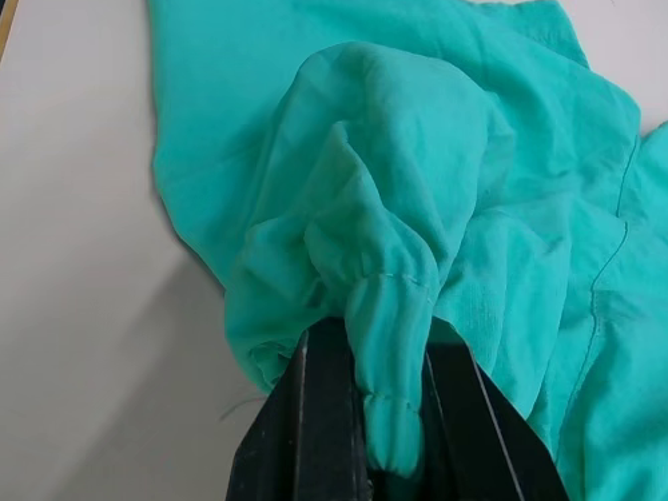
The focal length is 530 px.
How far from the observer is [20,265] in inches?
5.97

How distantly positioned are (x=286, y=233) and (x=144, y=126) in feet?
0.351

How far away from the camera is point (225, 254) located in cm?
15.8

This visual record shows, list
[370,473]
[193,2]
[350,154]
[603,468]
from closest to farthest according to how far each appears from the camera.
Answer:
[370,473], [350,154], [603,468], [193,2]

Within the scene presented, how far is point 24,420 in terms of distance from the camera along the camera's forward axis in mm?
133

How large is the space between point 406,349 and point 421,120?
0.055 metres

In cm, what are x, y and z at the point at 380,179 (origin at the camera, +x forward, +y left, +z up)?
(9.3, -0.8, 1.3)

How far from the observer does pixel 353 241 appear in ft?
0.275

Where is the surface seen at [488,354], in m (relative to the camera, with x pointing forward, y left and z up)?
(0.119, -0.036, -0.024)

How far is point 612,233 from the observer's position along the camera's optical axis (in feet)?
0.708

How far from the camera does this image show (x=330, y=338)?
0.235 ft

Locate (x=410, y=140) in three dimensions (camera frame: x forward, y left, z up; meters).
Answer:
(0.100, -0.015, 0.021)

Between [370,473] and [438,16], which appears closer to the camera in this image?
[370,473]

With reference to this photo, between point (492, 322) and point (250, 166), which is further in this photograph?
point (250, 166)

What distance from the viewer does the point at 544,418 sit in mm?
142

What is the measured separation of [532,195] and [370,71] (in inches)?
4.89

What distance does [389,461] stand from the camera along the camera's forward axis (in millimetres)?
61

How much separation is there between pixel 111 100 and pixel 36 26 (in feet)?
0.140

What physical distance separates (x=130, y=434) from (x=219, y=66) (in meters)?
0.132

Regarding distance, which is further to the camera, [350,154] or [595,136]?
[595,136]

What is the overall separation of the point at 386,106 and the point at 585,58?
0.254m

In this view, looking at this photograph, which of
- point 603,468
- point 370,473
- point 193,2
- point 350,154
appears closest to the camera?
point 370,473

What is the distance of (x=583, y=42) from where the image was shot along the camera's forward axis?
0.337 meters
